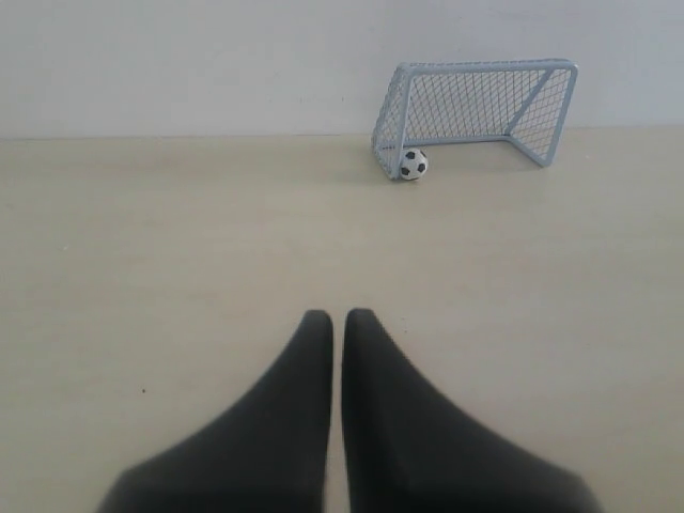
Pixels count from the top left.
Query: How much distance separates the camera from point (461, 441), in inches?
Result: 2.6 inches.
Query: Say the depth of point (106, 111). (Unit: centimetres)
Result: 63.1 centimetres.
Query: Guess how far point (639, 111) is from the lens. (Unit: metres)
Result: 0.762 metres.
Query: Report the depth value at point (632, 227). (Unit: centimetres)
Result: 53.3 centimetres.
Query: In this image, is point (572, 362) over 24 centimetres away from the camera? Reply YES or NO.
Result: YES.
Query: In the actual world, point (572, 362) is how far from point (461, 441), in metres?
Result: 0.345 metres.
